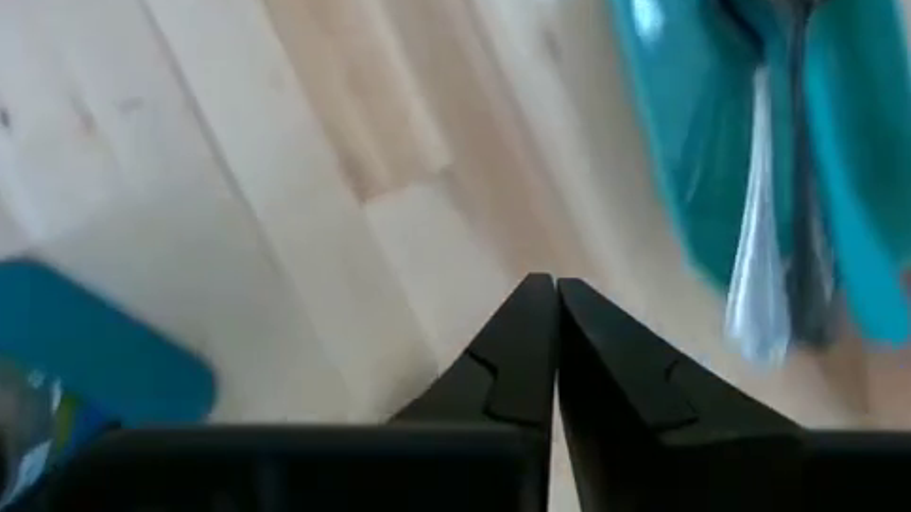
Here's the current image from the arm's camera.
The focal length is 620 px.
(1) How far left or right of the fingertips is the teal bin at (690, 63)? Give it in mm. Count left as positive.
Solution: -69
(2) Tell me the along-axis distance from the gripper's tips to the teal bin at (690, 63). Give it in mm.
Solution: 163
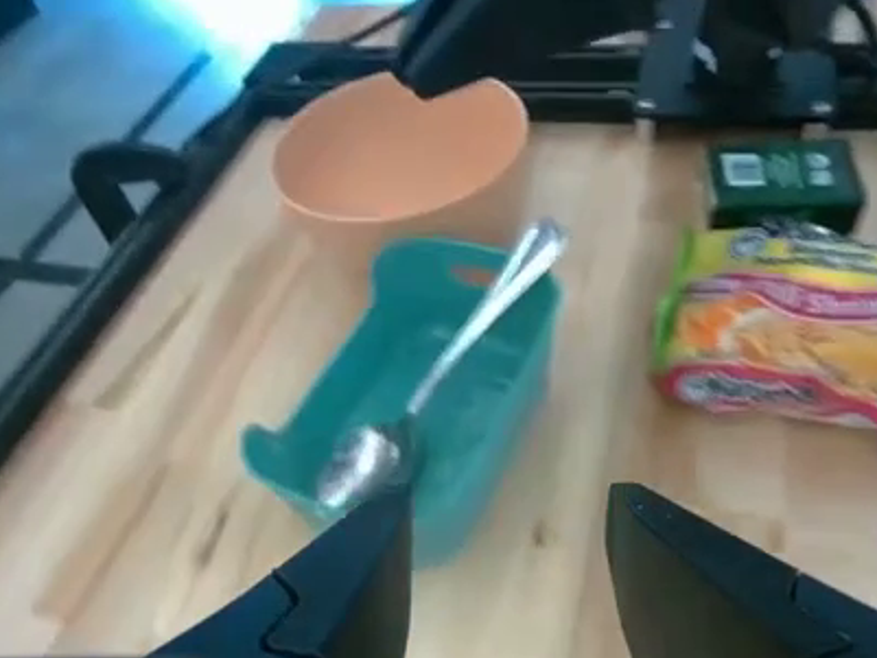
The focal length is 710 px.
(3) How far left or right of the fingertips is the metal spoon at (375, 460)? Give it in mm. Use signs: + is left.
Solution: +49
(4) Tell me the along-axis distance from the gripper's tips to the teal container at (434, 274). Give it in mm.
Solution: 282
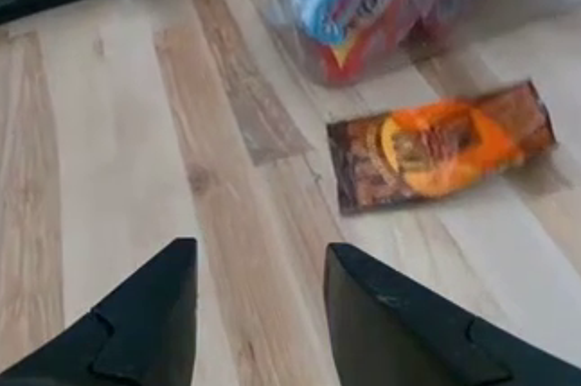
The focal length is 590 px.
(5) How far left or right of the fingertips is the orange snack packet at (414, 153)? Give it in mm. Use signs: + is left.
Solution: -114
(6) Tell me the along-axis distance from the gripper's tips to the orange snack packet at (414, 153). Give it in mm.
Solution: 238
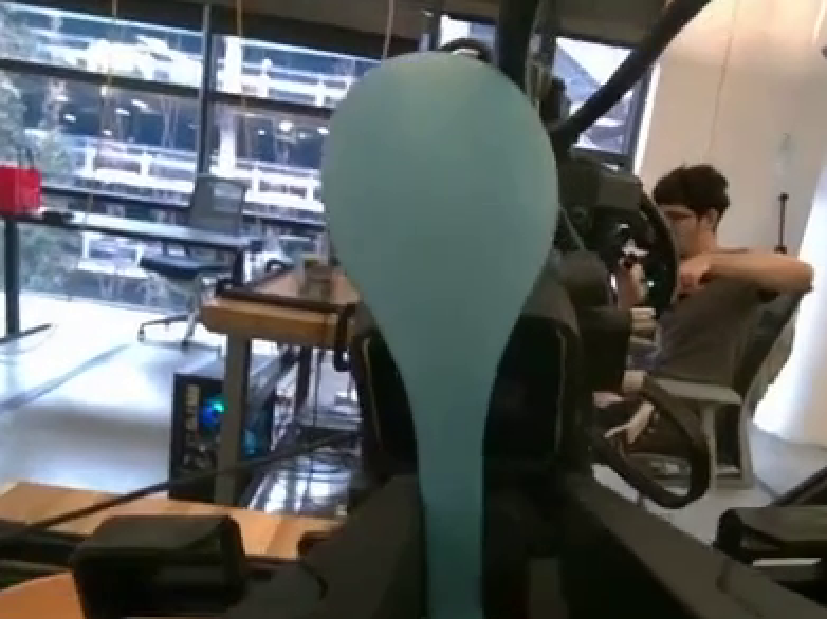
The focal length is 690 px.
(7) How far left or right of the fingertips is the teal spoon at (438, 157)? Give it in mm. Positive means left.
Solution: +10
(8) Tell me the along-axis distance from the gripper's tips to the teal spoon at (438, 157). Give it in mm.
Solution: 6
